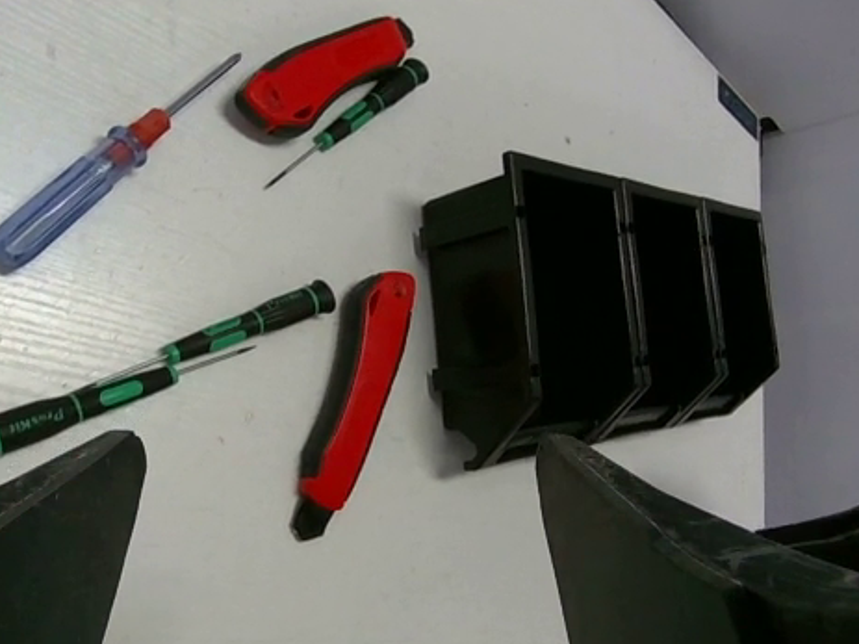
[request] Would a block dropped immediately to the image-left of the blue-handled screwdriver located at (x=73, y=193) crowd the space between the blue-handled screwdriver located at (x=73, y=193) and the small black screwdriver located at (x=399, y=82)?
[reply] no
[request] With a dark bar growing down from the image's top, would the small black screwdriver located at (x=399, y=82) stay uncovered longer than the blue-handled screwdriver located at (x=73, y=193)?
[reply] no
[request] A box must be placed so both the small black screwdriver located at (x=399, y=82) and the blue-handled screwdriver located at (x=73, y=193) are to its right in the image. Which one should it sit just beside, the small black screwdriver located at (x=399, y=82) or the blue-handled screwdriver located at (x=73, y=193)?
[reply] the blue-handled screwdriver
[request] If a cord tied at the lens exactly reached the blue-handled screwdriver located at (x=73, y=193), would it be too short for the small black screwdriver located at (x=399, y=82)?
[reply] yes
